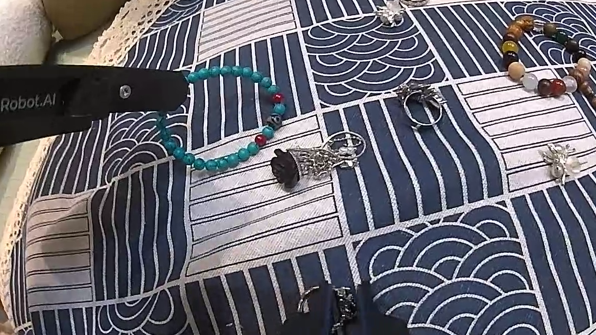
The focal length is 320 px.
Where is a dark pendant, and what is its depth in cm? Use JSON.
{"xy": [283, 164], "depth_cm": 14.1}
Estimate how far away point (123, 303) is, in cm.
13.8
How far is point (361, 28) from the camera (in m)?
0.18
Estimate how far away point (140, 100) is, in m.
0.11
